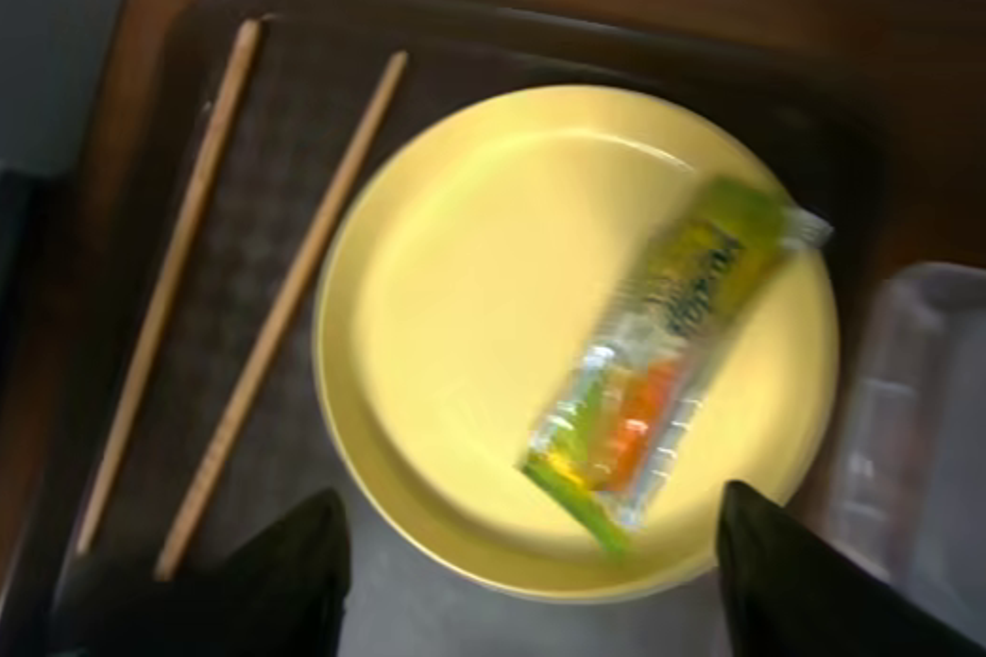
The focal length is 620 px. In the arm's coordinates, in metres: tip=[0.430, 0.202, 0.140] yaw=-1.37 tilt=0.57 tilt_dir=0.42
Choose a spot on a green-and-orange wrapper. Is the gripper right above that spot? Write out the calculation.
Green-and-orange wrapper: pixel (663, 367)
Where the gripper would land: (571, 453)
Gap right in the image ≈ 0.033 m
Gap up in the image ≈ 0.032 m
Image right, in the arm's axes = (cos(yaw), sin(yaw)) = (cos(-1.37), sin(-1.37)) = (0.199, -0.980)
Image up, in the arm's axes = (-sin(yaw), cos(yaw)) = (0.980, 0.199)
Move = gap right × image right + gap up × image up = 0.033 × (0.199, -0.980) + 0.032 × (0.980, 0.199) = (0.038, -0.026) m
Target = tip + move = (0.430, 0.202) + (0.038, -0.026) = (0.468, 0.176) m
Length of the move = √(0.038² + (-0.026)²) = 0.046 m
Lined up (within 0.02 m)? 0.046 ≥ 0.02, so no
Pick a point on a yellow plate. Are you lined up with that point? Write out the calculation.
Yellow plate: pixel (473, 282)
Where the gripper would land: (571, 453)
Gap right in the image ≈ -0.040 m
Gap up in the image ≈ 0.066 m
Image right, in the arm's axes = (cos(yaw), sin(yaw)) = (cos(-1.37), sin(-1.37)) = (0.199, -0.980)
Image up, in the arm's axes = (-sin(yaw), cos(yaw)) = (0.980, 0.199)
Move = gap right × image right + gap up × image up = -0.040 × (0.199, -0.980) + 0.066 × (0.980, 0.199) = (0.057, 0.052) m
Target = tip + move = (0.430, 0.202) + (0.057, 0.052) = (0.487, 0.254) m
Length of the move = √(0.057² + 0.052²) = 0.077 m
Lined up (within 0.02 m)? 0.077 ≥ 0.02, so no
